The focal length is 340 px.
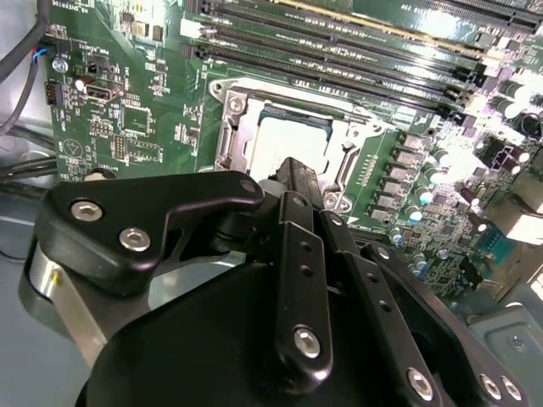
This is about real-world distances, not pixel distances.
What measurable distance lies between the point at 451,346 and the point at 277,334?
5.8 centimetres

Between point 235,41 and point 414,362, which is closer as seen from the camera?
point 414,362

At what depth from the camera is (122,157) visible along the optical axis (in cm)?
21.4

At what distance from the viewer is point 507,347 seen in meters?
0.190

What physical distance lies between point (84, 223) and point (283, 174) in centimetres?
9.7

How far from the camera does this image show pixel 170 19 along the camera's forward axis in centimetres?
17.3

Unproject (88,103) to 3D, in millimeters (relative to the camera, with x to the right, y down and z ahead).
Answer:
(-108, -58, 198)

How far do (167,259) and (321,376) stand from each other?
5.4 centimetres

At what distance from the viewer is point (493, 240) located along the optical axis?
0.229m

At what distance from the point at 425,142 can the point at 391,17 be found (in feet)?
0.240

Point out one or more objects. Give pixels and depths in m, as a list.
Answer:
- cpu (284, 136): 0.195 m

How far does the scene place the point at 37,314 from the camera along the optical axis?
82mm

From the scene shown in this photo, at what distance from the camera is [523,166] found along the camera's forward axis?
0.676ft

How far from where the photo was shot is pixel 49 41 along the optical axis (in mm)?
172

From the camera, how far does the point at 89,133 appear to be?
20.7 cm

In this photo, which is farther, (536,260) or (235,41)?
(536,260)

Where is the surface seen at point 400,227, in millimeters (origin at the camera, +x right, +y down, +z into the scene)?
(91, 19, 234)
